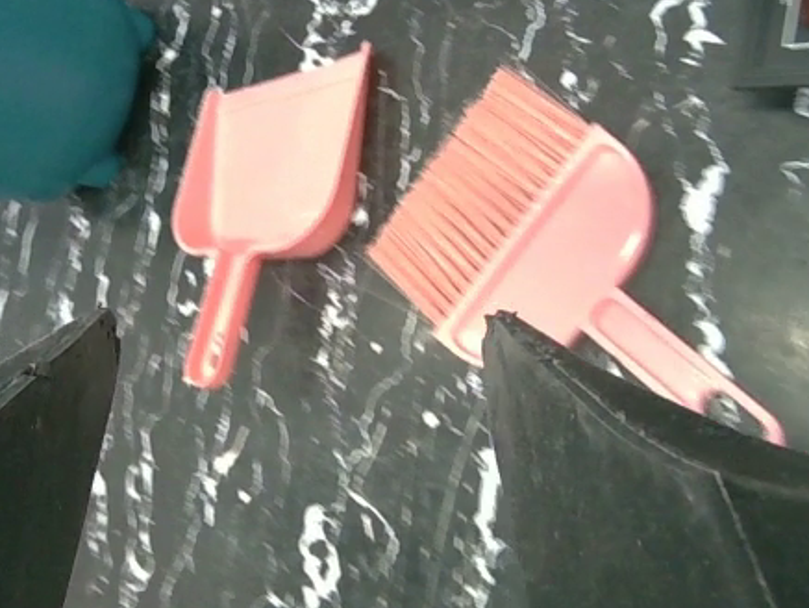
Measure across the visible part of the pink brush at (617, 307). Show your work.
Real size ≈ 18.7 cm
Endpoints: (429, 166), (782, 431)
Size in the image = √((782 − 429)² + (431 − 166)²) = 441 px
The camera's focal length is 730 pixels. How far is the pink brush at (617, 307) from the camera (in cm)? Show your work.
Depth = focal length × real size / size in the image = 730 × 18.7 / 441 = 31.0 cm
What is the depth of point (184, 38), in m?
0.566
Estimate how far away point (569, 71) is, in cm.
33.9
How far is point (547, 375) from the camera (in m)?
0.110
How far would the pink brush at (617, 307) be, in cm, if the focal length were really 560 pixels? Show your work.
Depth = focal length × real size / size in the image = 560 × 18.7 / 441 = 23.7 cm
